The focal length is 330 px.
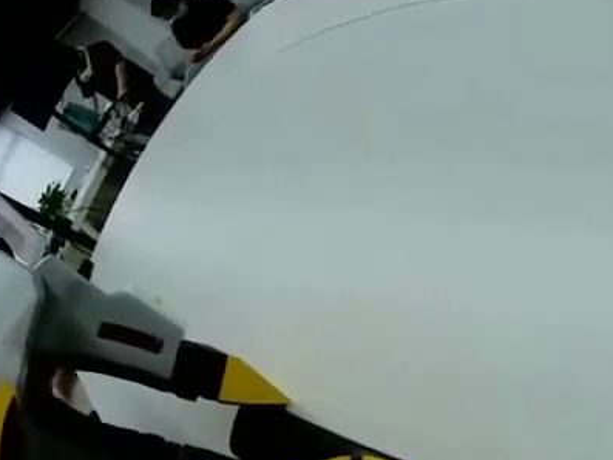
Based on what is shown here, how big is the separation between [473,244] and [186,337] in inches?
8.84

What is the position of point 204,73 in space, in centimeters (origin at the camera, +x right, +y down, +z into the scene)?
(-27.8, -42.9, 77.4)

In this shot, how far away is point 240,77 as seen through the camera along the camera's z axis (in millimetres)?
512

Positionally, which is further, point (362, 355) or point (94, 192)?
point (94, 192)

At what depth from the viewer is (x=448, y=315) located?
0.131 metres

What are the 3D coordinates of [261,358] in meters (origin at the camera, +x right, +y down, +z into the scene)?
(-0.029, 0.077, 0.185)

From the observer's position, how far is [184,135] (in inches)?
21.14

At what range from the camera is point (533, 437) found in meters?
0.082

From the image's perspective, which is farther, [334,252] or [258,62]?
[258,62]

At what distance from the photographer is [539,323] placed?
10.4cm

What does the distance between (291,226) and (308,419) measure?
12.7cm

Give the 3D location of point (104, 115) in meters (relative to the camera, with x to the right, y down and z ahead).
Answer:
(-1.094, -0.678, 1.447)

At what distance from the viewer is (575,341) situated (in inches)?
3.56

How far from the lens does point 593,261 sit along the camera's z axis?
10.0 centimetres

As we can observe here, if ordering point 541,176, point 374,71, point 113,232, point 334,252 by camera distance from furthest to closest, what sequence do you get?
point 113,232 > point 374,71 > point 334,252 > point 541,176

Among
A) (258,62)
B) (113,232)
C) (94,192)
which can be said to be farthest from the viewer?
(94,192)

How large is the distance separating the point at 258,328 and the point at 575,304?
0.580ft

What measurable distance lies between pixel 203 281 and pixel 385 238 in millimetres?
164

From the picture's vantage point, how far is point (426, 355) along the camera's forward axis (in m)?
0.128

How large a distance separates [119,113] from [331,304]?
219.0 cm

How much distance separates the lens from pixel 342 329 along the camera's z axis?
161mm

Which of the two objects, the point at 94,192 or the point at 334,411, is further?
the point at 94,192

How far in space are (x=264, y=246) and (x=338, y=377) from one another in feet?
0.375
